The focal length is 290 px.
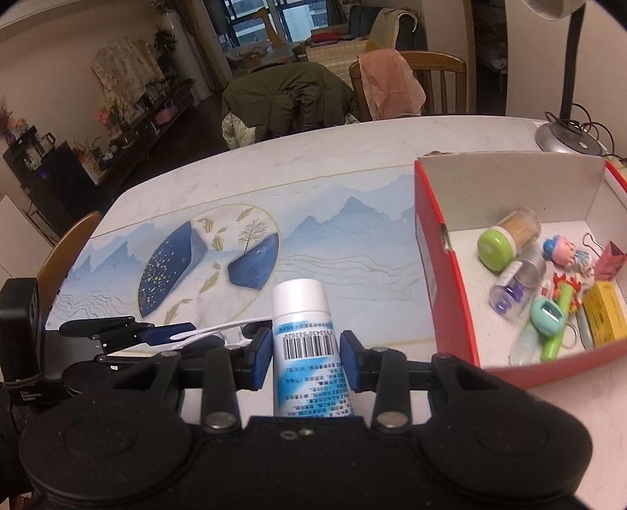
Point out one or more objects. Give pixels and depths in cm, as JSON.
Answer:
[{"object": "coat", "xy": [290, 98], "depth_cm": 111.0}, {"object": "green-capped jar", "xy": [506, 239], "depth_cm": 25.3}, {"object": "red box", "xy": [447, 298], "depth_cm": 20.9}, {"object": "pink cloth", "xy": [388, 82], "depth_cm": 90.9}]

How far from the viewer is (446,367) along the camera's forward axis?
8.0 centimetres

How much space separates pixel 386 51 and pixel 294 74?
400 millimetres

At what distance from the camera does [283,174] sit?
508 millimetres

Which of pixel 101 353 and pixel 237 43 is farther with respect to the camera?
pixel 237 43

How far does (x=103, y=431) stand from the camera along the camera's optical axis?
0.043 m

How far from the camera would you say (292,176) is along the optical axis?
0.496 m

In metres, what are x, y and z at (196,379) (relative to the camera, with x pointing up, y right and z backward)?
(-0.037, -0.037, -0.088)

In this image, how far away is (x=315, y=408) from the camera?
109mm

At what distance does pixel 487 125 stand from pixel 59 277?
3.605 ft

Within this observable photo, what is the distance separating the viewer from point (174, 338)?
0.852 ft

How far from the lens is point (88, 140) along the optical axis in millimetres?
2188

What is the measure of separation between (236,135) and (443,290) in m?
1.253

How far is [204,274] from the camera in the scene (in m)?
0.406

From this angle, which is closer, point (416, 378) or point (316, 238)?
point (416, 378)

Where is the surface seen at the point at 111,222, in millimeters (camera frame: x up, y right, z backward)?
(118, -501, -619)

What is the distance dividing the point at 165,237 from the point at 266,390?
0.358 meters

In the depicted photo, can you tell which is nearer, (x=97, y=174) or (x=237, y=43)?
(x=97, y=174)
